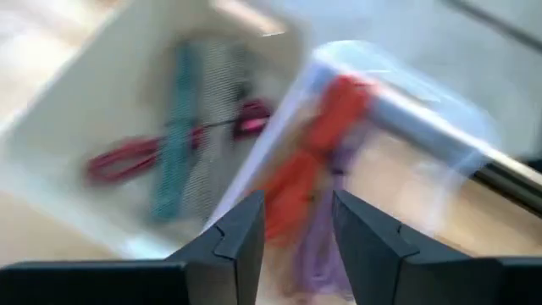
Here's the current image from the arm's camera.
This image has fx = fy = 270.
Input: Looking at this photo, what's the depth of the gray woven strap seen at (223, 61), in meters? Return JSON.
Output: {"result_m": 0.269}
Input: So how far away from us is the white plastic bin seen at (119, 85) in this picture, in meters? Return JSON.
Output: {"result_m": 0.225}
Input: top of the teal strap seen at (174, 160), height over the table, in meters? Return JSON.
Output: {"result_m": 0.027}
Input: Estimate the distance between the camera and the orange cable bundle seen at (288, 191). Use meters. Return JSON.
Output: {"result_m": 0.222}
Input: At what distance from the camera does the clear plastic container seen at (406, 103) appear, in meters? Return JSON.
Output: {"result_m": 0.233}
